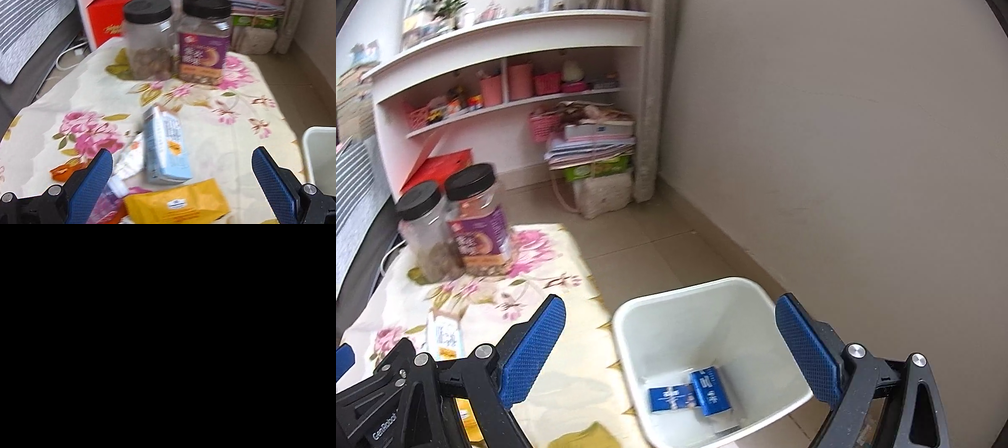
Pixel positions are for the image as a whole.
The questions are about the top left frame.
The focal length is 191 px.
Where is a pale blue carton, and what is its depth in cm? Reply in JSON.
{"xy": [164, 148], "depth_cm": 24.4}
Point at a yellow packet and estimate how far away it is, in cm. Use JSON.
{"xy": [177, 207], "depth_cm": 21.2}
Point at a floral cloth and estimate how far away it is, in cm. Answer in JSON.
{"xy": [87, 93], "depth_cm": 39.1}
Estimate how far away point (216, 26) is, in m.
0.30
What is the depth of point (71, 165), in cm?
26.1
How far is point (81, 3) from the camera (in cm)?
71.0
